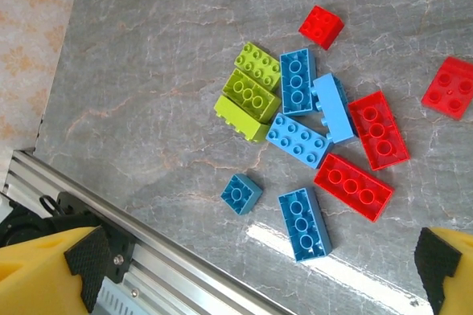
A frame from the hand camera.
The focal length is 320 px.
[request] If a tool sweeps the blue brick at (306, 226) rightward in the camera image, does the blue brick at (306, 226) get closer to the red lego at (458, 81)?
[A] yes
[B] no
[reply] A
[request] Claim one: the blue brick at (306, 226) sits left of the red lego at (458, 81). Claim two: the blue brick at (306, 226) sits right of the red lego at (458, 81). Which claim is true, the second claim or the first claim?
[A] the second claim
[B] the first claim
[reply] B
